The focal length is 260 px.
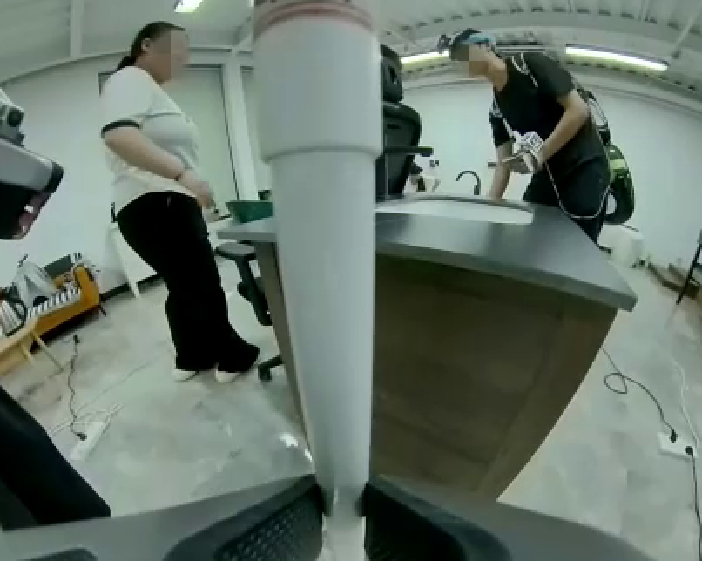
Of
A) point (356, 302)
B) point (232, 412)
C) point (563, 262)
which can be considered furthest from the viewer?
point (232, 412)

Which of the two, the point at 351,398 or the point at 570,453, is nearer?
the point at 351,398

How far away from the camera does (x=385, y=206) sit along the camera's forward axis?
20.33 inches

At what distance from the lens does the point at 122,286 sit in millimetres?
2495

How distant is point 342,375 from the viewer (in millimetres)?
75

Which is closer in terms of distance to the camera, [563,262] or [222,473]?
[563,262]

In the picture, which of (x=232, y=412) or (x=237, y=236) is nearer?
(x=237, y=236)

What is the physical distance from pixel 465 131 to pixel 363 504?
5032 mm

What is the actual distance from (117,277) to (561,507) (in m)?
3.885

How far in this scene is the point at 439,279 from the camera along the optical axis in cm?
26.4

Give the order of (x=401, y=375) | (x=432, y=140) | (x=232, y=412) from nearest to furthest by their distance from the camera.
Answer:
1. (x=401, y=375)
2. (x=232, y=412)
3. (x=432, y=140)

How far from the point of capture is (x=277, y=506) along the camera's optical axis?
0.205 ft

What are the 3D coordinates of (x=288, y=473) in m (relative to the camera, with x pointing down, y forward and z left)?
(0.616, 0.695, 0.210)

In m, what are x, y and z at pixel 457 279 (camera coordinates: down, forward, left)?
(-0.003, 0.253, -0.104)

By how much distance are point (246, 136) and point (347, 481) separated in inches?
159.51

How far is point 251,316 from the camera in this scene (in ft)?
5.692

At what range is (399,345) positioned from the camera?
1.044 feet

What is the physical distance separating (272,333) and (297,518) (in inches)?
60.29

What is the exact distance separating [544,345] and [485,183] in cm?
465.9

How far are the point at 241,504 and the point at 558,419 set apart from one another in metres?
0.313

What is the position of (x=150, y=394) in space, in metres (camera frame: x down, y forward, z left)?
(0.526, 1.056, 1.029)

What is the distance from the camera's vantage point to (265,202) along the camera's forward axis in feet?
10.238

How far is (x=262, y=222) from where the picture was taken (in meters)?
0.411
